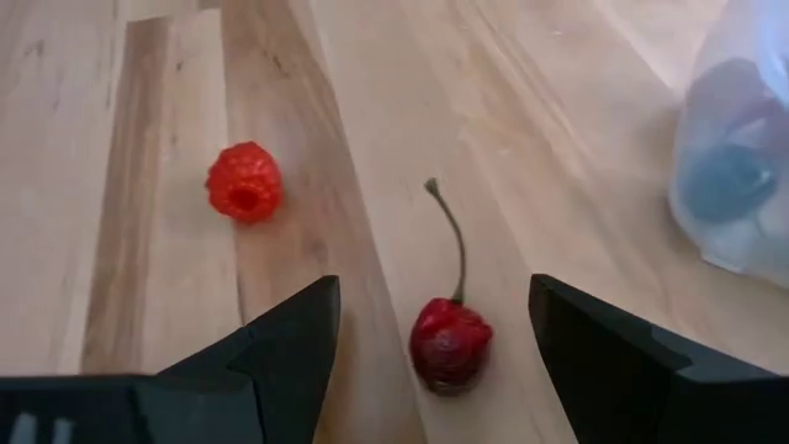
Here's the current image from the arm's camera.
### Please tell me how far I should go up or down in the end effector's frame to center on the red raspberry at x=244, y=178.
According to the wrist camera, the red raspberry at x=244, y=178 sits relative to the claw's center line at 2.6 centimetres up.

### Q: lateral offset of the red raspberry at x=244, y=178 from the end effector's fingertips.
Centering the tool tip on the red raspberry at x=244, y=178 calls for a sideways translation of 5.9 centimetres left.

